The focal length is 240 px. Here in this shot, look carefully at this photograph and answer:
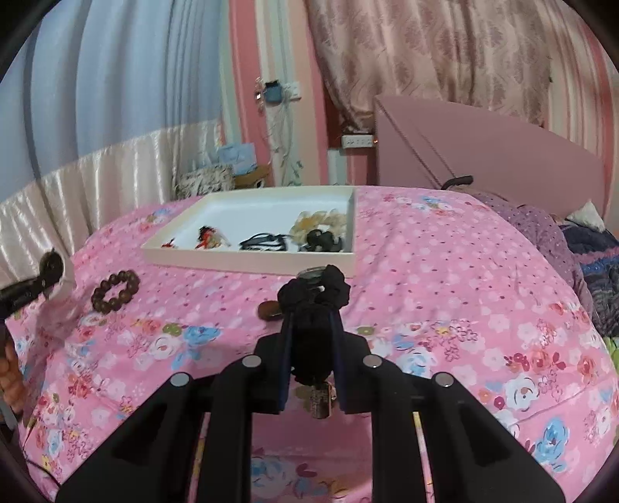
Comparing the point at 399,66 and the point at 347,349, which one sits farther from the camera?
the point at 399,66

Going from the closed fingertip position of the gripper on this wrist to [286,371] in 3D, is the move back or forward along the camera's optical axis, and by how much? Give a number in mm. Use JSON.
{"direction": "back", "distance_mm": 52}

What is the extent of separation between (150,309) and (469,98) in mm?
1423

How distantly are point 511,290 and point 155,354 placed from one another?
391 mm

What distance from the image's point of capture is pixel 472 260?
26.0 cm

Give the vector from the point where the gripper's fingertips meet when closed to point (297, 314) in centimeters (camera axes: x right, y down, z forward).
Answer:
(-0.8, -0.7, -1.6)

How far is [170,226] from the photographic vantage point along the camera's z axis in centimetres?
38.4

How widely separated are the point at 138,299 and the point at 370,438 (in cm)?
30.8

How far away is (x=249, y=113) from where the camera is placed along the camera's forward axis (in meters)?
1.026

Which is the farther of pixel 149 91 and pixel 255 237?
pixel 149 91

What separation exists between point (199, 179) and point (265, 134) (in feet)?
1.551

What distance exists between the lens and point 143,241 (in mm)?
402

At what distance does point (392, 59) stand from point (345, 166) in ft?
2.018

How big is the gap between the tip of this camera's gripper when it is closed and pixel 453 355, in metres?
0.132

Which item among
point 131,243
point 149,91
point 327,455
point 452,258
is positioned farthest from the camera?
point 149,91

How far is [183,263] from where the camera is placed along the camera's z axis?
12.11 inches

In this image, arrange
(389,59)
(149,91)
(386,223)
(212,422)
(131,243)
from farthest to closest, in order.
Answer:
(389,59) > (149,91) > (131,243) > (386,223) > (212,422)

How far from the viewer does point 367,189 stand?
501 millimetres

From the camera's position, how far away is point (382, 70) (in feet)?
2.626

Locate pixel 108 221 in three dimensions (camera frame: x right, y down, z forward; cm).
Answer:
(-63.7, -10.5, 54.7)

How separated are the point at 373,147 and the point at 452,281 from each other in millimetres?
979

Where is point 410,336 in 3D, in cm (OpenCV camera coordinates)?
(8.7, 7.1, 18.5)

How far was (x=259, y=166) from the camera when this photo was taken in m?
1.118

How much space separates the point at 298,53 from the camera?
82.8cm

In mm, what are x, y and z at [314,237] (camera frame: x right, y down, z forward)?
(5, -20, 287)

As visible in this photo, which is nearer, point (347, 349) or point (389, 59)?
point (347, 349)

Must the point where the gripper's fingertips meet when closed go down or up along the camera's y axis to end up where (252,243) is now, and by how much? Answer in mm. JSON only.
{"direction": "up", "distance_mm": 53}
